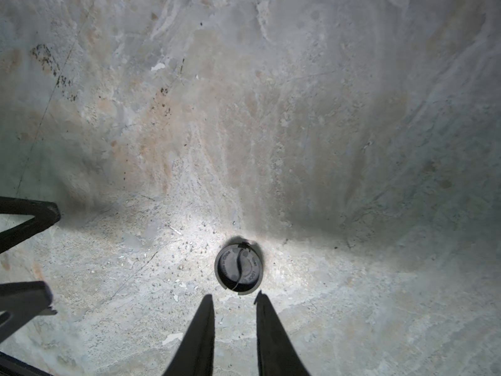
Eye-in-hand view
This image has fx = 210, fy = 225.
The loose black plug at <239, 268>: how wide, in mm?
Roughly 37 mm.

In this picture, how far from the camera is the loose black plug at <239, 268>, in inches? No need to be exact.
Roughly 6 in.

